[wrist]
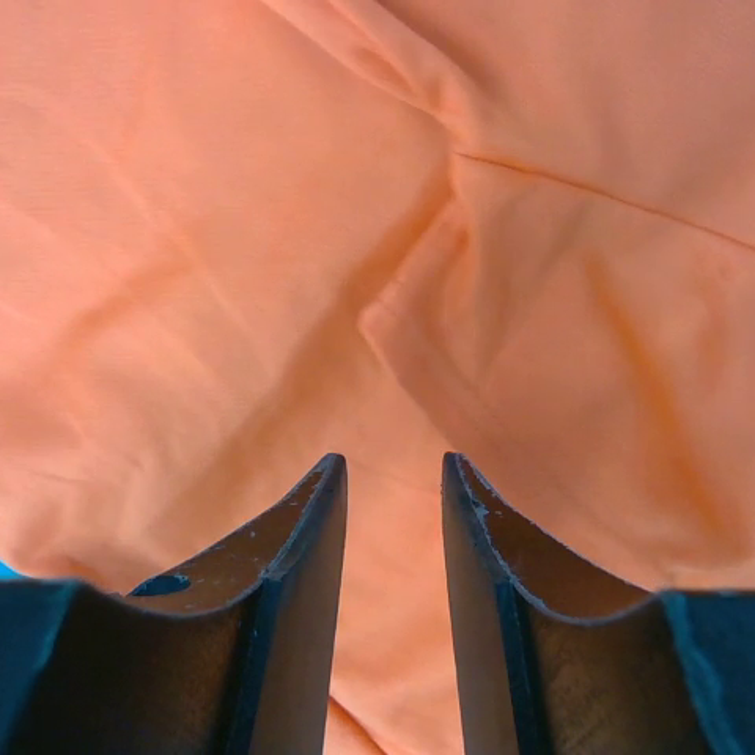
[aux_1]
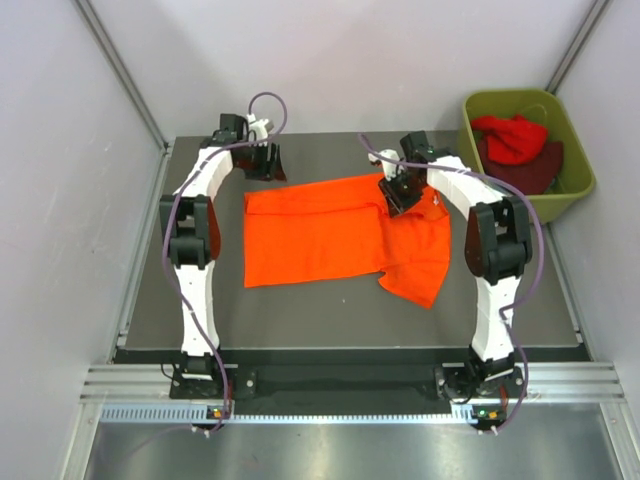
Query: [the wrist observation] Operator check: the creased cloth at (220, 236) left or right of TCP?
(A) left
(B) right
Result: (A) left
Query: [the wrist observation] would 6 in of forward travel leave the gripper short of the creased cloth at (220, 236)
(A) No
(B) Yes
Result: (A) No
